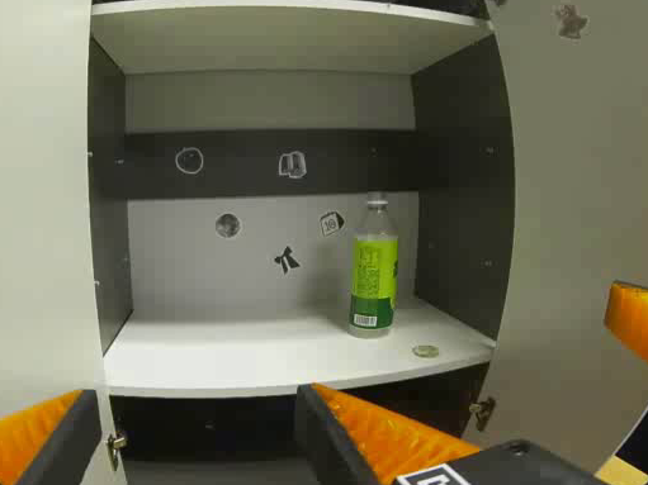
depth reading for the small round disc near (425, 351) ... 51.0 cm
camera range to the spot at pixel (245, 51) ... 50.1 cm
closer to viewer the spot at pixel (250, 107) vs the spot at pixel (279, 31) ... The spot at pixel (279, 31)
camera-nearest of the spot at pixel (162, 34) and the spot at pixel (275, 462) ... The spot at pixel (162, 34)
